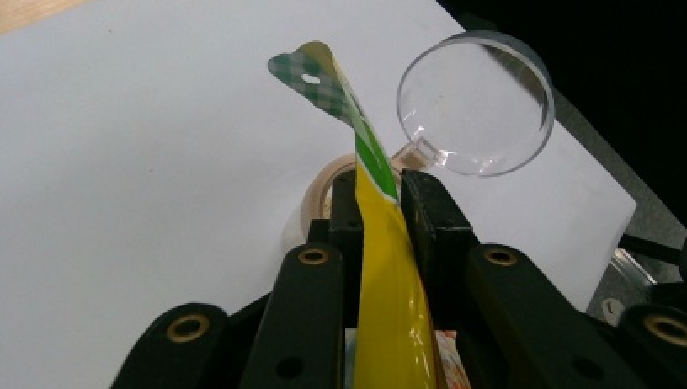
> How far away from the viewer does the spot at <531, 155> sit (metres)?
0.181 metres
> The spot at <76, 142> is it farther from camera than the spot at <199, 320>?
Yes
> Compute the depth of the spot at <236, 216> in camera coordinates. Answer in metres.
0.278 metres
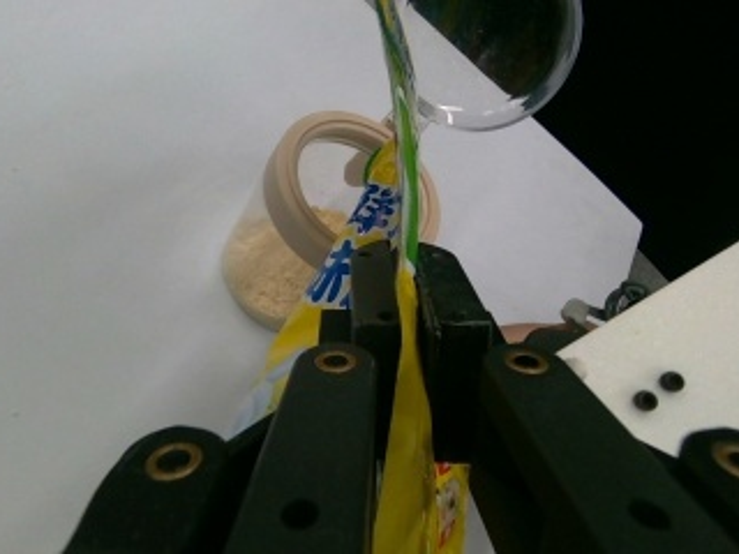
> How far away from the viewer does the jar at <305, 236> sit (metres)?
0.194 metres
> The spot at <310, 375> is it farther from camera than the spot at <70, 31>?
No
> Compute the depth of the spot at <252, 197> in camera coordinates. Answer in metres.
0.292 metres
